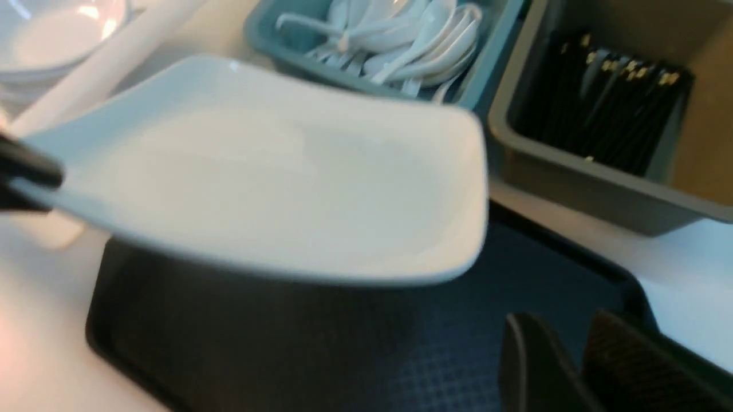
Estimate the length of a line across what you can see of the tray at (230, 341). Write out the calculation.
Actual size: about 45.9 cm
Opposite edges: (91, 345), (643, 292)
Size in pixels = sqrt((643 - 91)^2 + (345 - 292)^2) = 555 px
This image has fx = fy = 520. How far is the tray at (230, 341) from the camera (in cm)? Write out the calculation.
Distance from the camera = focal length * actual size / size in pixels = 520 * 45.9 / 555 = 43.0 cm
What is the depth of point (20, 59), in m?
0.420
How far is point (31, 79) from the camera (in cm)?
38.8
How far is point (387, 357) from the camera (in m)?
0.420
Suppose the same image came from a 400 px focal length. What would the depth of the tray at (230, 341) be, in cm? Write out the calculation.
Distance from the camera = focal length * actual size / size in pixels = 400 * 45.9 / 555 = 33.1 cm
